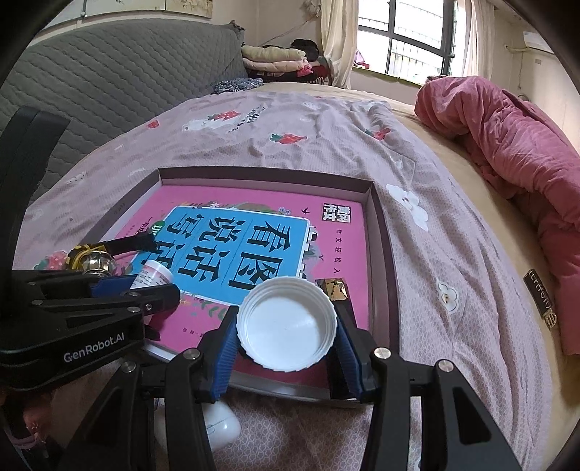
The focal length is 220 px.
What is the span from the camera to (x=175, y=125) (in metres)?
0.506

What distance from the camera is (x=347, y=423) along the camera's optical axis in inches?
4.28

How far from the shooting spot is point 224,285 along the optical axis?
0.574ft

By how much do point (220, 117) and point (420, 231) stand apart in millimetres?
589

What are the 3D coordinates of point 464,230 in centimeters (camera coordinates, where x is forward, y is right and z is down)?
(21.9, 22.7, -2.9)

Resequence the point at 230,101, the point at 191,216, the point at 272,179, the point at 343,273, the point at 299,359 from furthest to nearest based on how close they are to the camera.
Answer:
the point at 230,101, the point at 272,179, the point at 191,216, the point at 343,273, the point at 299,359

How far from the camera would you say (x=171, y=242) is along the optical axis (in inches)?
8.22

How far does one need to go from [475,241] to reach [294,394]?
0.279m

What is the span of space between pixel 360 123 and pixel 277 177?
0.421 metres

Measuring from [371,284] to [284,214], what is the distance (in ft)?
0.392

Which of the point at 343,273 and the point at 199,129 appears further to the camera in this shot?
the point at 199,129

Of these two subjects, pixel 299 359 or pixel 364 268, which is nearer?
pixel 299 359

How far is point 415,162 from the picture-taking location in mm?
346

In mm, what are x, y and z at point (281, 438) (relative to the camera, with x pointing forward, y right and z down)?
(105, -4, 118)

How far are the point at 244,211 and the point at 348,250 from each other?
12.1 cm

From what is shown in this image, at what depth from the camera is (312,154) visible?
364 mm

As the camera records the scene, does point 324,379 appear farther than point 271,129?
No

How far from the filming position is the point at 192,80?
838mm

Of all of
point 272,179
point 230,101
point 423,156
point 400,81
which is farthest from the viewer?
point 400,81

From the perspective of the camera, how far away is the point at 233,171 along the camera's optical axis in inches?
10.51

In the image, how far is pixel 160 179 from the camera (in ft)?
0.939

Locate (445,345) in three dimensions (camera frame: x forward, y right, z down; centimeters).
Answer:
(14.4, 13.5, 7.9)

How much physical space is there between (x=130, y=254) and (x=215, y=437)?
0.196 metres
